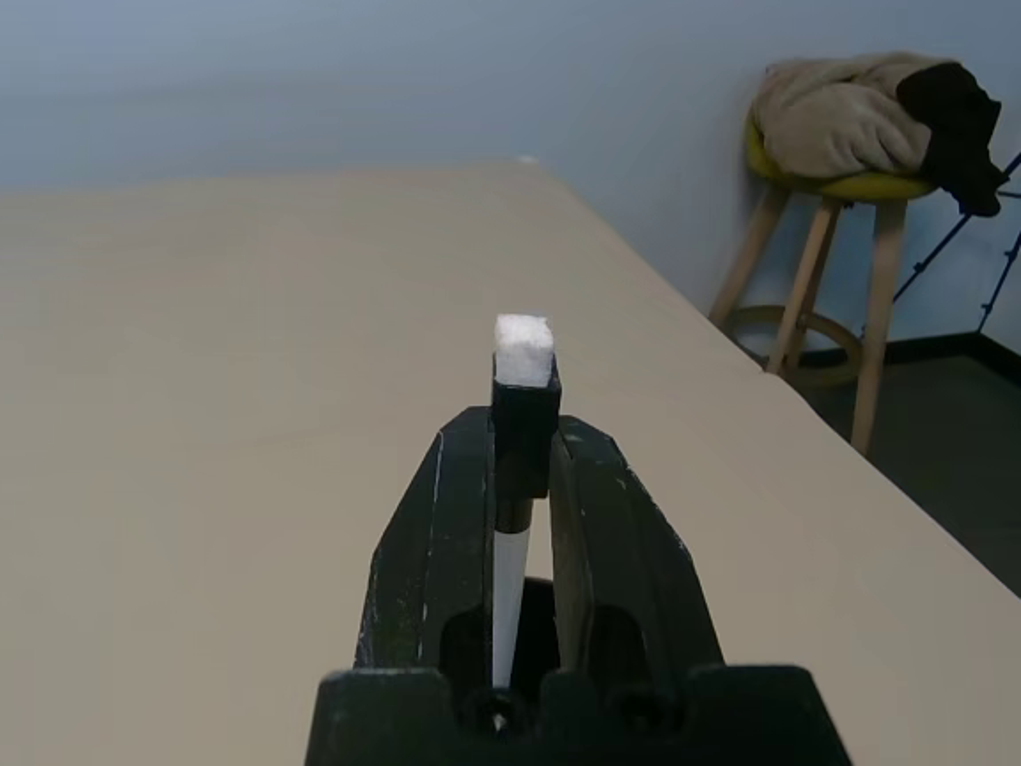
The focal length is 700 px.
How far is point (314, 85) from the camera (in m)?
1.202
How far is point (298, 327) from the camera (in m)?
0.569
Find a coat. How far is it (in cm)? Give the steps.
Location: (860, 117)
Endpoints: (872, 170), (897, 54)
Span in the image = √((897 − 872)² + (170 − 54)²) = 119 px
Real span ≈ 20.2 cm
Depth = focal length × real span ÷ span in the image = 700 × 20.2 ÷ 119 = 118.8 cm
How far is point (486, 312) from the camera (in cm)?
58.9
